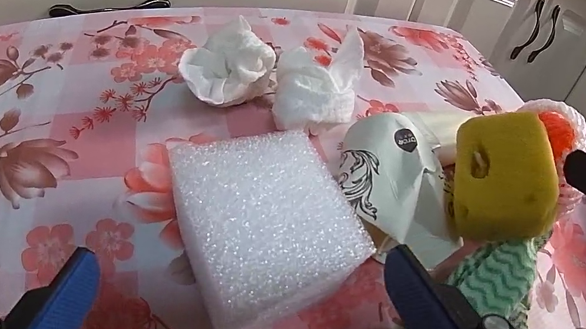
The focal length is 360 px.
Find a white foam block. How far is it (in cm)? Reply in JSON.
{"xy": [271, 233], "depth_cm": 12.5}
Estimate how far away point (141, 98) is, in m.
0.239
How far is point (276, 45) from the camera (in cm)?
30.6
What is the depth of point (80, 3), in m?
0.332
